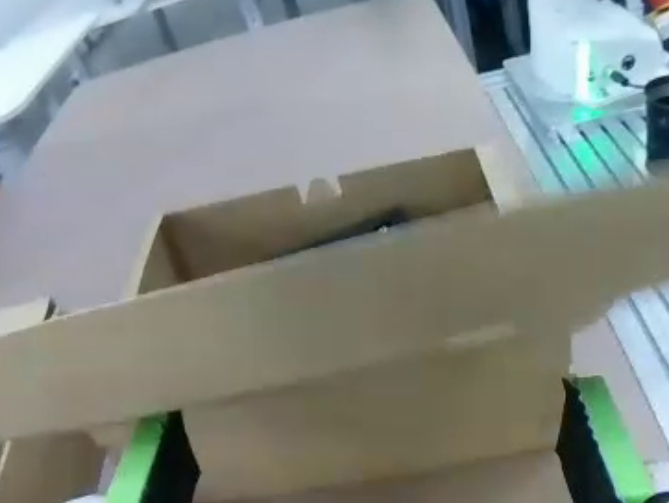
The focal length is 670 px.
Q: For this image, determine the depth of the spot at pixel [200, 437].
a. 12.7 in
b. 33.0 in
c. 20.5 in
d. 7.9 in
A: a
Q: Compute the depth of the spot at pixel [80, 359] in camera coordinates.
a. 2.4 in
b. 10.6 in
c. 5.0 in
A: c
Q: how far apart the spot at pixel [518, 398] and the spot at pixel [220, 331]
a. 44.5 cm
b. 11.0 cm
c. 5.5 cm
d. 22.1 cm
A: d
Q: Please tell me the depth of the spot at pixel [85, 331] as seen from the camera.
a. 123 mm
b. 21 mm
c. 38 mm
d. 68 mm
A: a
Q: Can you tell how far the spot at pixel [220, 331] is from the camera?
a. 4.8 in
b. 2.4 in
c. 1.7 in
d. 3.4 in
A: a
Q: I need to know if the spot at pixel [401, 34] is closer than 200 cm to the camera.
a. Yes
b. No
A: a
